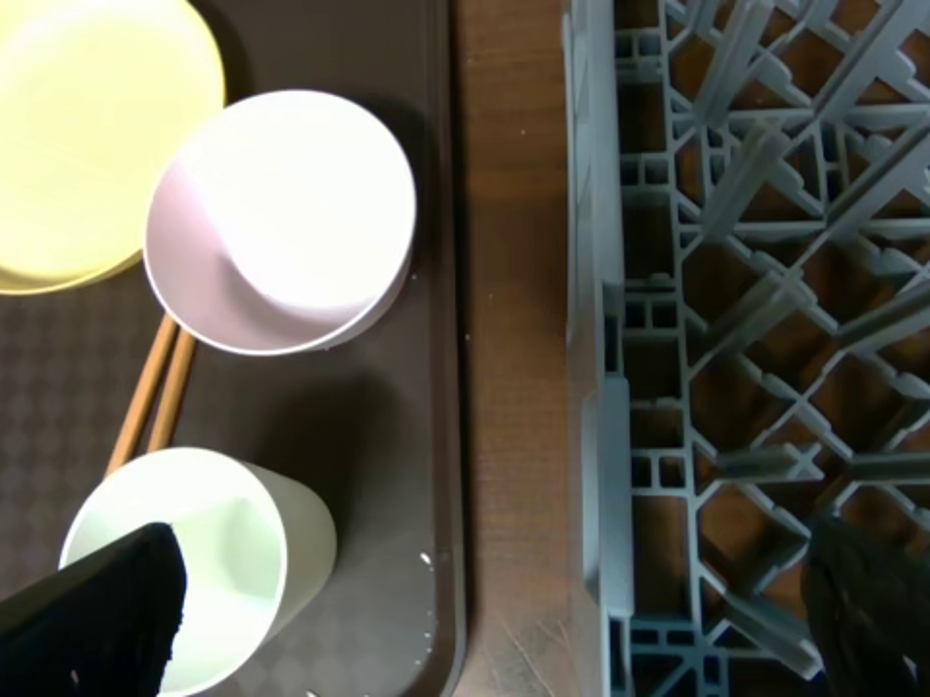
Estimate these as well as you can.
Once the photo is flipped top to bottom, which side of the frame holds the white cup at (x=183, y=496), right or left?
1. right
2. left
2. left
If horizontal pixel positions are counted from the image's right edge, is the wooden chopstick at (x=161, y=374)'s value smaller or larger than the gripper's?
1. smaller
2. larger
2. larger
